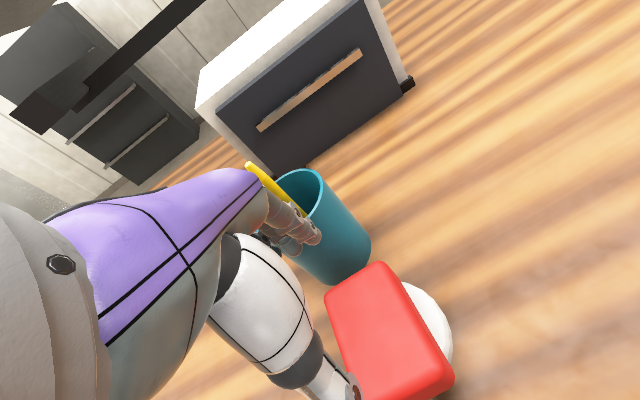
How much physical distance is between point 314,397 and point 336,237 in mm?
159

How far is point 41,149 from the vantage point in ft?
11.639

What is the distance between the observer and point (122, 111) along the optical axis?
10.240 ft

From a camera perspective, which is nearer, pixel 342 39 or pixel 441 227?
pixel 441 227

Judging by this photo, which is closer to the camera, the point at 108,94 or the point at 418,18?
the point at 418,18

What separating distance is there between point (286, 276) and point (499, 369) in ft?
0.622

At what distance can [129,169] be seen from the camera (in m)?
3.520

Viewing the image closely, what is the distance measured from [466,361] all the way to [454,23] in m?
0.491

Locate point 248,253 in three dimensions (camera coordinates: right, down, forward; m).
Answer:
(-0.021, 0.016, 0.088)

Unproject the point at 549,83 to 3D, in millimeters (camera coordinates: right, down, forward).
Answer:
(242, -123, 311)

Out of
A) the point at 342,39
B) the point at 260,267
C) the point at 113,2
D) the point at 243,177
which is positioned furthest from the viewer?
the point at 113,2

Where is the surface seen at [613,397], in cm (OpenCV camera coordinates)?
(16.5, 11.1, 16.6)

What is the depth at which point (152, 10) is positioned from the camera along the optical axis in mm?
3032

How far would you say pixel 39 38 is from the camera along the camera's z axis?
2596 mm

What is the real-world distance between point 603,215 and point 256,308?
0.867ft

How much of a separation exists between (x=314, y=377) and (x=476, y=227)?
0.216m

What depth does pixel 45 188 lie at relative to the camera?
151.17 inches

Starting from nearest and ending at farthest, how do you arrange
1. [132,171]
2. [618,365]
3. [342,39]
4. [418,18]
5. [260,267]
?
[260,267], [618,365], [342,39], [418,18], [132,171]

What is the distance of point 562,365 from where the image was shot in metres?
0.184

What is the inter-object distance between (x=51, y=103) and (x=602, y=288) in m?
2.127

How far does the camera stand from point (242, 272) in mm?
85

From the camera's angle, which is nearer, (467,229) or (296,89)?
(467,229)

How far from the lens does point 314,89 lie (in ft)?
1.224
